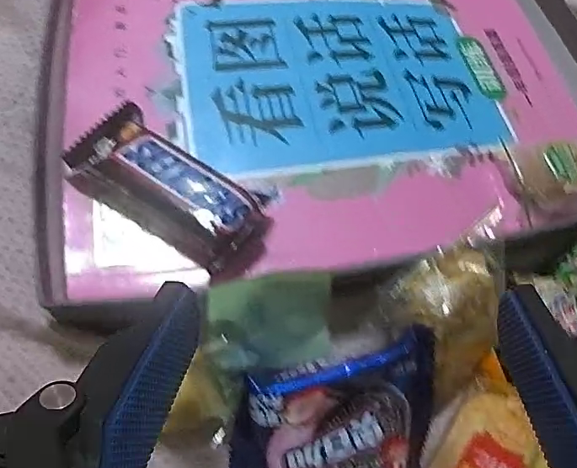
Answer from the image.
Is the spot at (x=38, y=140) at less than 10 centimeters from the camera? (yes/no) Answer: no
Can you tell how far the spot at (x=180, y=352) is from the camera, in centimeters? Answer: 10.1
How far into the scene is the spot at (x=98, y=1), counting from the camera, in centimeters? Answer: 24.9
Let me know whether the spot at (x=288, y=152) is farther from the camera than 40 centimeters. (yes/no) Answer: no
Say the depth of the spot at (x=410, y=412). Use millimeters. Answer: 168
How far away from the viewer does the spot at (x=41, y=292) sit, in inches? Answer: 6.2
